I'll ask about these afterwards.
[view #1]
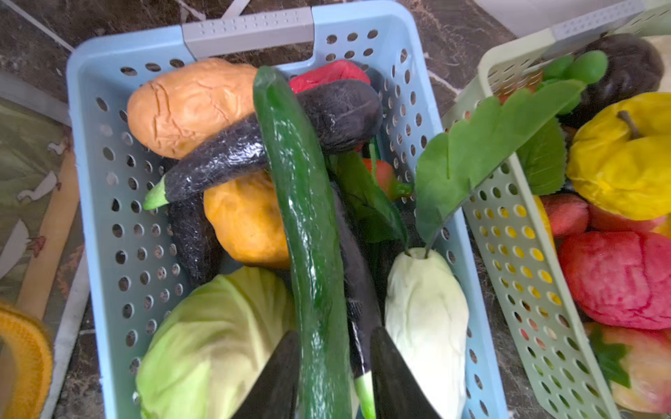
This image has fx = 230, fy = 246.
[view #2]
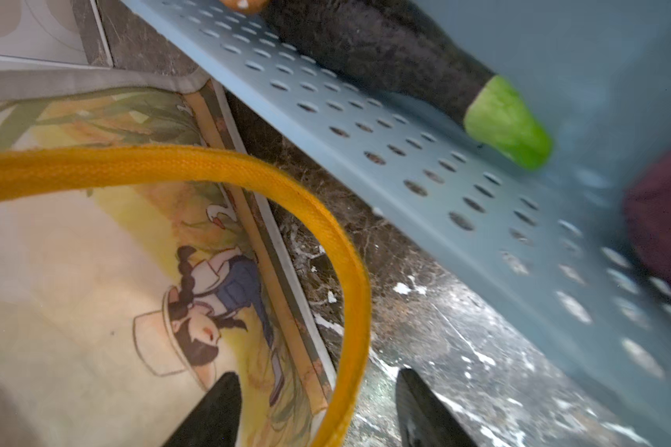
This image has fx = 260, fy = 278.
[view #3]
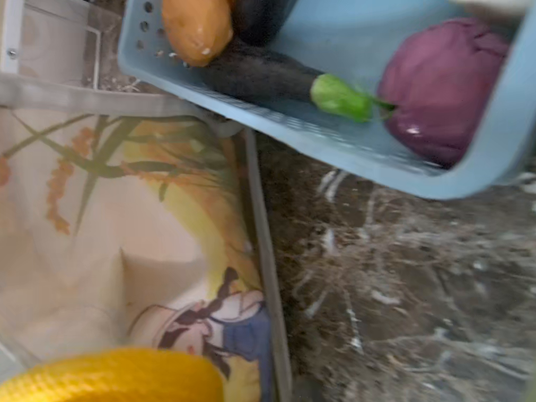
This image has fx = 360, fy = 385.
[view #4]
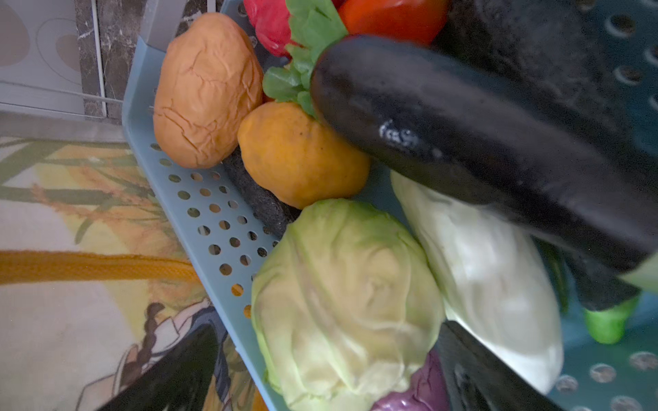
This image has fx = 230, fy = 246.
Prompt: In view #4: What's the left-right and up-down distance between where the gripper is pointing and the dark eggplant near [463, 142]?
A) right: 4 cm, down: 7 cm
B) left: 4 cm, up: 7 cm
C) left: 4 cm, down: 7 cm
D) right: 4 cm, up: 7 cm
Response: D) right: 4 cm, up: 7 cm

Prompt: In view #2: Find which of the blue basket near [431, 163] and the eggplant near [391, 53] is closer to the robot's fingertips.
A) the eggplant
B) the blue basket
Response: B) the blue basket

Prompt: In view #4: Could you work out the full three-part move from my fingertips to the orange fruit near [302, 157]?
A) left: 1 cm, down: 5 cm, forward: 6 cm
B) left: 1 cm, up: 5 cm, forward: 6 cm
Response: B) left: 1 cm, up: 5 cm, forward: 6 cm

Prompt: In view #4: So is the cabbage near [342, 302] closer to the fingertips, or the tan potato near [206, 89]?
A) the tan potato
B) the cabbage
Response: B) the cabbage

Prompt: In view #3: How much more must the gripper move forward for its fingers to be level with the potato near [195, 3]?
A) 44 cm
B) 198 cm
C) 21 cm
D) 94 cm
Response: C) 21 cm

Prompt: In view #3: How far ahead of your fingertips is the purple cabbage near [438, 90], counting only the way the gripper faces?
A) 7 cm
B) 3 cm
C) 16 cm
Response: A) 7 cm

